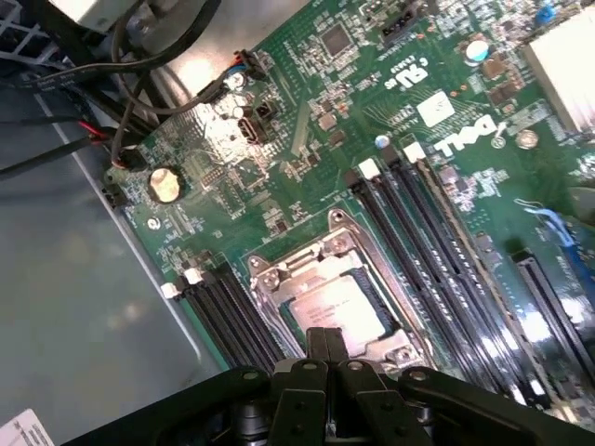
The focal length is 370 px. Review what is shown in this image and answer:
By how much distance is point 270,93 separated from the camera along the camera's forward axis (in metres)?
0.191

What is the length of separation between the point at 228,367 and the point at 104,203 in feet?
0.430

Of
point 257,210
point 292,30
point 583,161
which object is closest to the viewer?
point 583,161

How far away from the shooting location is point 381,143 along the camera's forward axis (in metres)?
0.174

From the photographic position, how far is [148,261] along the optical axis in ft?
0.766

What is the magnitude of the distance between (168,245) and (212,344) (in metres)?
0.070

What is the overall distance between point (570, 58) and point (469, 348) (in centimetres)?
14.0

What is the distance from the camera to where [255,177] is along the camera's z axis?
0.204 m

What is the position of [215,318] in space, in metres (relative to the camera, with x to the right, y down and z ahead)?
(-0.051, 0.057, 0.229)

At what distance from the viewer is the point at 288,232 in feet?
0.675

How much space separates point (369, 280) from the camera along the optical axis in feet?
0.635

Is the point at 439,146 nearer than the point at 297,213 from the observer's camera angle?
Yes

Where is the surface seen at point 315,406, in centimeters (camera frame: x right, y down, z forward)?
(0.4, 4.1, 8.3)

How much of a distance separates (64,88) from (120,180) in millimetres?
71

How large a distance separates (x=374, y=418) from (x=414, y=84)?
0.147 meters

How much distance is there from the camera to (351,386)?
0.096 meters

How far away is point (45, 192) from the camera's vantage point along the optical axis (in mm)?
197

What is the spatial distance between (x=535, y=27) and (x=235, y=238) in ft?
0.576

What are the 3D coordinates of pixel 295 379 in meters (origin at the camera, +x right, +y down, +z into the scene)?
(0.000, 0.041, 0.098)

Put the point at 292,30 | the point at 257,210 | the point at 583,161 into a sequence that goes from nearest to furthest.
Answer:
the point at 583,161
the point at 292,30
the point at 257,210

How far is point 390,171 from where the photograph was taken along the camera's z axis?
6.77 inches

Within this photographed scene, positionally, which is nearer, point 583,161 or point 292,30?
point 583,161
